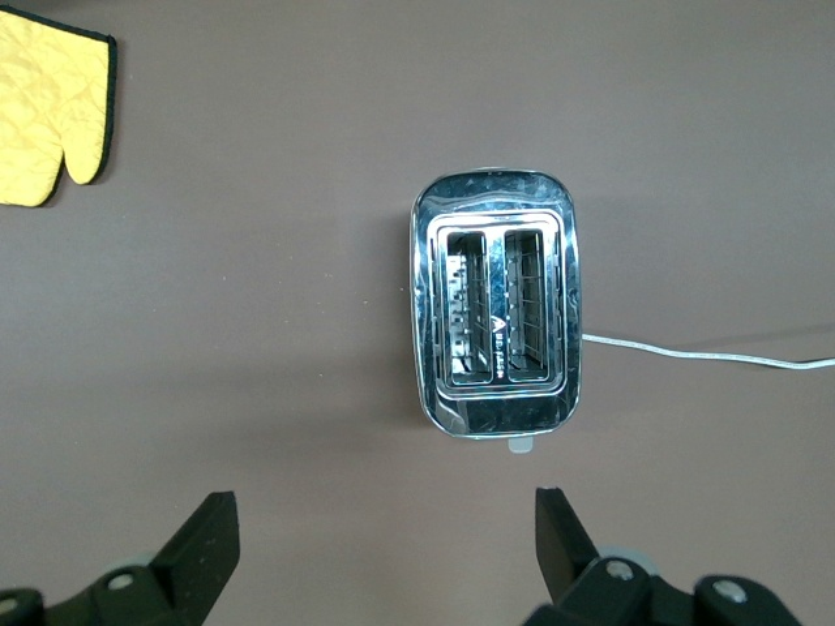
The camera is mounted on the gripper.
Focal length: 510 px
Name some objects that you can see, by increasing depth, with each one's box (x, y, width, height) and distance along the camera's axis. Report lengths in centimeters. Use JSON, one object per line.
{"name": "silver metal toaster", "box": [411, 168, 171, 270], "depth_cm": 45.5}
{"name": "yellow oven mitt", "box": [0, 5, 116, 201], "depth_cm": 60.5}

